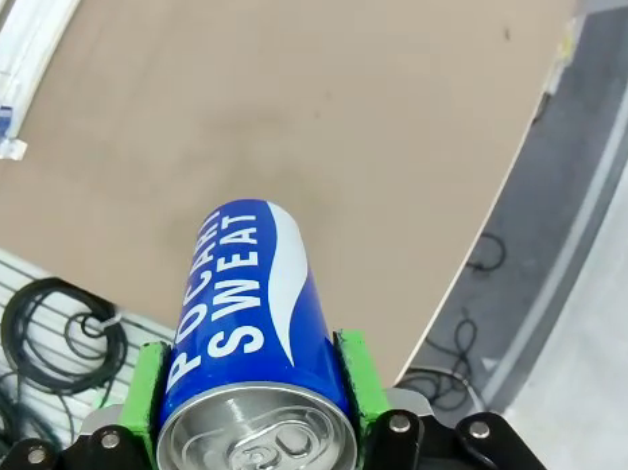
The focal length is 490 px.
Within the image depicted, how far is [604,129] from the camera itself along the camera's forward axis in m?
1.567

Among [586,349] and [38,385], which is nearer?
[38,385]

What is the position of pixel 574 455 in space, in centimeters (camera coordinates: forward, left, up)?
(124.4, -80.3, -66.3)

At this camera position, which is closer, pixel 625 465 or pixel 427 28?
pixel 427 28

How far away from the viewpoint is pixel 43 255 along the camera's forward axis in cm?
44.7

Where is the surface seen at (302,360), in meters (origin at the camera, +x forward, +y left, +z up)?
(0.114, 0.003, -0.030)

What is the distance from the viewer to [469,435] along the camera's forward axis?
3.83 inches

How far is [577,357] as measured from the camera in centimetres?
143.1

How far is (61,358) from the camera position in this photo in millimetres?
607

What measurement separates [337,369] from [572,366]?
1.608m

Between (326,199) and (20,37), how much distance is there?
0.352 meters

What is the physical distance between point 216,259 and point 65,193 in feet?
1.180

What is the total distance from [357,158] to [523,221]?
1.255m

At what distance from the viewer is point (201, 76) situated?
447 mm

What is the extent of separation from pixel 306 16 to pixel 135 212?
25.7 centimetres

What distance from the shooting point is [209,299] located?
0.136 meters

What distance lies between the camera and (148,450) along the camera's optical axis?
103 millimetres

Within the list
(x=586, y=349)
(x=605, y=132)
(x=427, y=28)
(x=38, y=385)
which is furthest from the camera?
(x=605, y=132)

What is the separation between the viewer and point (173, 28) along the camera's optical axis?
43.2 cm

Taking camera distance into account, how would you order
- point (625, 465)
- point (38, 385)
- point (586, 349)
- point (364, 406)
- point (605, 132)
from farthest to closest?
point (605, 132), point (586, 349), point (625, 465), point (38, 385), point (364, 406)

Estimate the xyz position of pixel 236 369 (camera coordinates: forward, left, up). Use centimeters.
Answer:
(10.6, 1.7, -3.0)

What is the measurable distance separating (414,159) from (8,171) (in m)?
0.418

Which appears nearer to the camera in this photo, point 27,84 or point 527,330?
point 27,84
